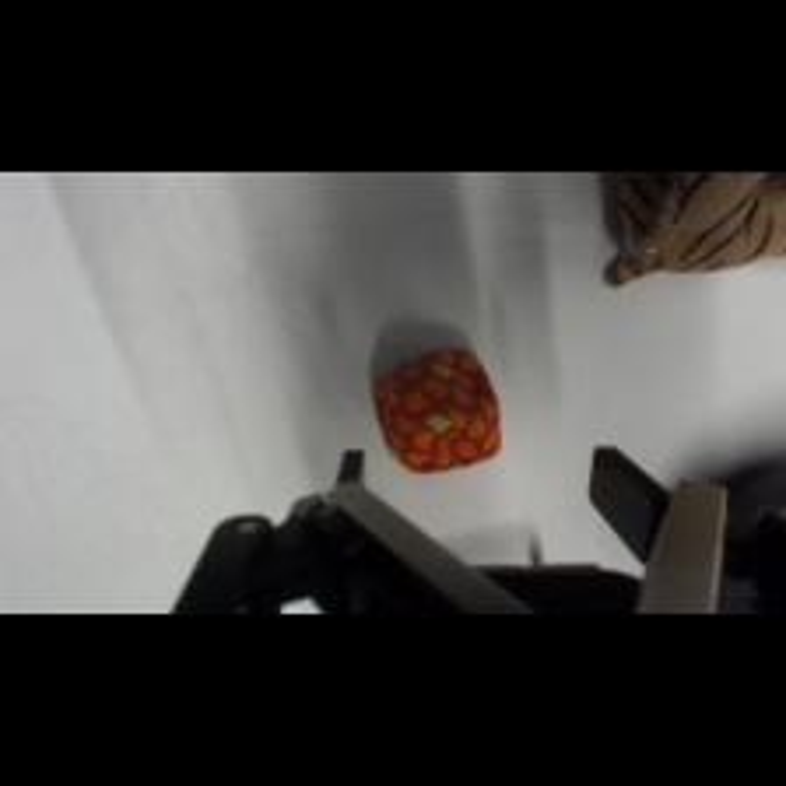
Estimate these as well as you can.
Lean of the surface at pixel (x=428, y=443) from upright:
69 degrees
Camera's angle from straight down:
15 degrees
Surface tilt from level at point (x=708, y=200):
50 degrees
